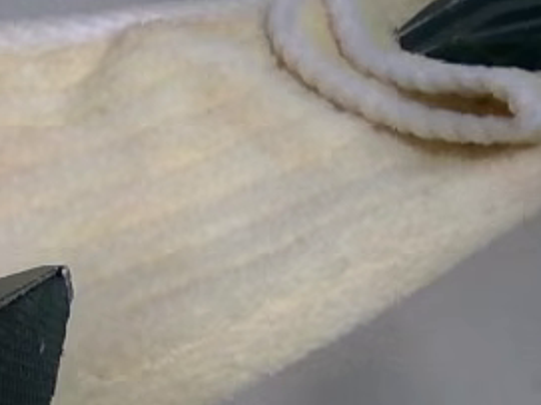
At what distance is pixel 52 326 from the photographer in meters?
0.10

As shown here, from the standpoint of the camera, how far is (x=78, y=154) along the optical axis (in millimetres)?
180

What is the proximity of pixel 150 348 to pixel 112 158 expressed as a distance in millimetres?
53

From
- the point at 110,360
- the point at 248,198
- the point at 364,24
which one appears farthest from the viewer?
the point at 364,24

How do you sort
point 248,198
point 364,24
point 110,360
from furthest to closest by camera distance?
point 364,24 > point 248,198 > point 110,360

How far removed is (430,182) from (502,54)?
2.08 inches

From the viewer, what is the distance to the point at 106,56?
0.700ft

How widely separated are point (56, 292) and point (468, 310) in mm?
108

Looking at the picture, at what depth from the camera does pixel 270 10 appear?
0.24 m

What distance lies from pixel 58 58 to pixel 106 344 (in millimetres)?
93

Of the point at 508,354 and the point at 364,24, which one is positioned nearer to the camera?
the point at 508,354

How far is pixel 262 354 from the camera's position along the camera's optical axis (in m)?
0.15

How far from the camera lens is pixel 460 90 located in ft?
0.70

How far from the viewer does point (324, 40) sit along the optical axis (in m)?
0.23

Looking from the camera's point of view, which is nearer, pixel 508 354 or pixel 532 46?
pixel 508 354

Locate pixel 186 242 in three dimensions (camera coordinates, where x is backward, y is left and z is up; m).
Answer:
(-0.166, 0.018, -0.009)

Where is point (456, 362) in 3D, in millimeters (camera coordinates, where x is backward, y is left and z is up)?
(-166, -39, -34)

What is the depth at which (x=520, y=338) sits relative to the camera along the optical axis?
0.575 ft

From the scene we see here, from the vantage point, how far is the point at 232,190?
181mm

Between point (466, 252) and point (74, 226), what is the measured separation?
0.09 metres

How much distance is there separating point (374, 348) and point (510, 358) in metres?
0.03

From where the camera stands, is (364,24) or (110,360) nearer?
(110,360)

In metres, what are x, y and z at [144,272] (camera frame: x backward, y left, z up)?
(-0.158, 0.025, -0.014)
